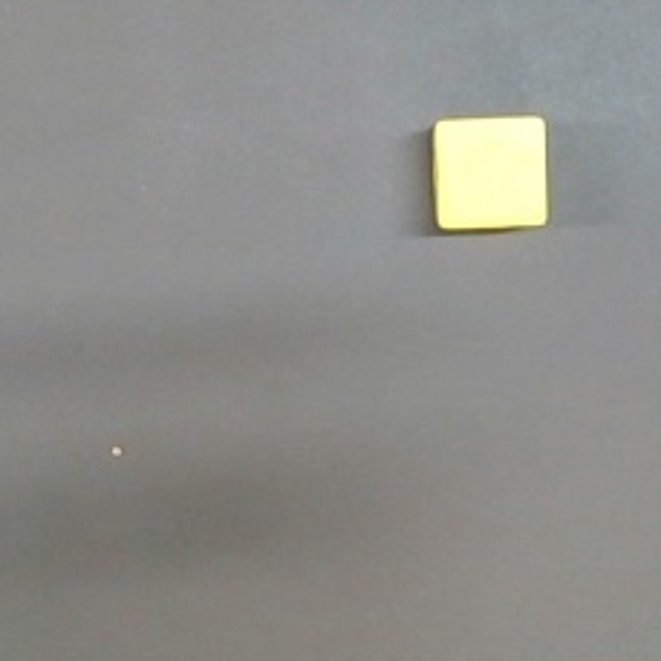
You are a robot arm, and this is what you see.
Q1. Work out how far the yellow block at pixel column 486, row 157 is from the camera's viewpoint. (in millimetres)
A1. ~500 mm

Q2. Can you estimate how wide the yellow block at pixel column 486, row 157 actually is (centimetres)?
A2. ~5.0 cm

